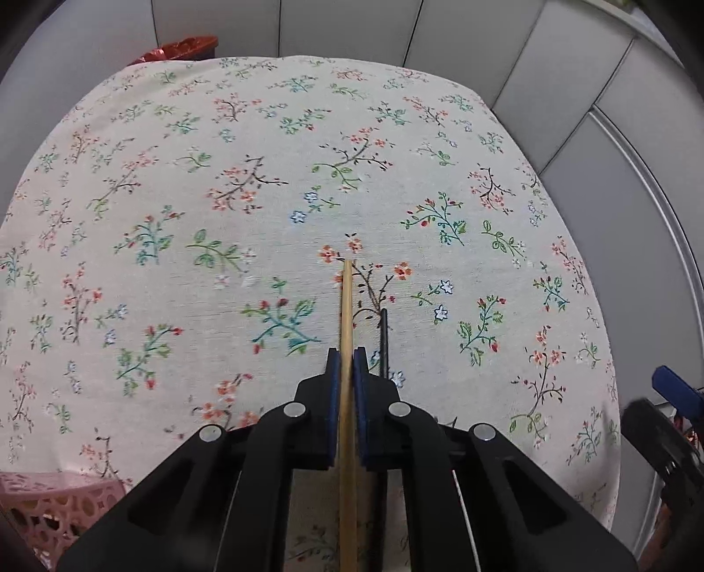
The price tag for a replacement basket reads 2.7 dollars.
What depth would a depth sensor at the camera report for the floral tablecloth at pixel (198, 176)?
164 millimetres

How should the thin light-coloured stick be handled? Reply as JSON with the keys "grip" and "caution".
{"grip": "close the jaws gently on its sides", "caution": "avoid bending it, as it could snap"}

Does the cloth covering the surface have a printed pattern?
Yes, the cloth has a printed pattern.

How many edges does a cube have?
12 edges

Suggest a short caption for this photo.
Gripper at work over a flowery cloth

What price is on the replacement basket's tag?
2.7 dollars

